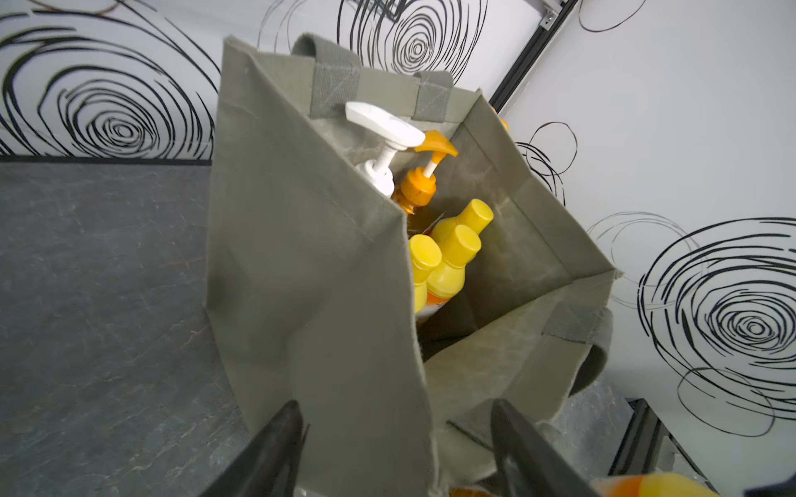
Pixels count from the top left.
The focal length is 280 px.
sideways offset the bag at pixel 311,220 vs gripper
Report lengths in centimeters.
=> left 4.7 centimeters
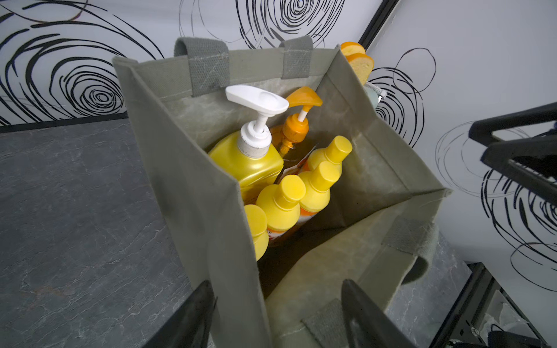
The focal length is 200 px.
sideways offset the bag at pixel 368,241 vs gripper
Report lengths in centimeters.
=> right 9.4 centimeters
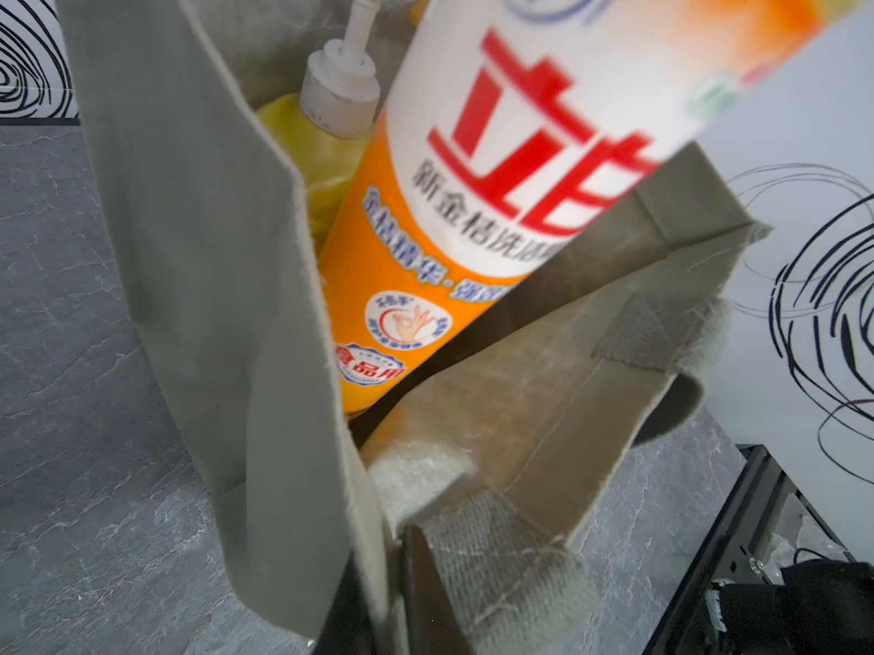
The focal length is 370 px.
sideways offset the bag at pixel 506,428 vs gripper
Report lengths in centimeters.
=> right 4.3 centimeters
